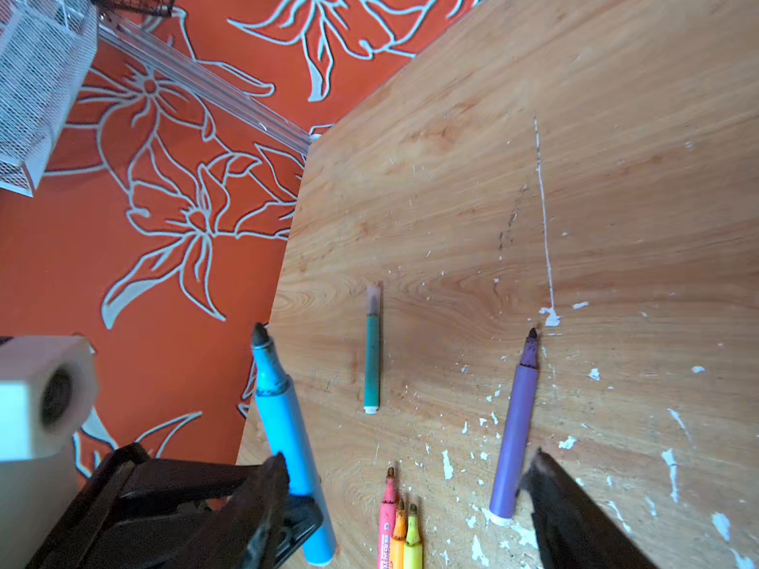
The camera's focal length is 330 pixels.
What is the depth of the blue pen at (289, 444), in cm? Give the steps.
True size ~ 1.5 cm
Opposite edges: (271, 449), (308, 440)
Size in the image = sqrt((308 - 271)**2 + (449 - 440)**2) = 38 px
Depth = focal length * true size / size in the image = 330 * 1.5 / 38 = 13.0 cm
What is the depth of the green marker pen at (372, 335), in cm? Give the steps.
True size ~ 13.6 cm
Opposite edges: (371, 414), (374, 285)
Size in the image = sqrt((374 - 371)**2 + (414 - 285)**2) = 129 px
Depth = focal length * true size / size in the image = 330 * 13.6 / 129 = 34.8 cm
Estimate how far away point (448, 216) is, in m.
0.342
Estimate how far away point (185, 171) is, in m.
0.610
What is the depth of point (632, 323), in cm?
19.8
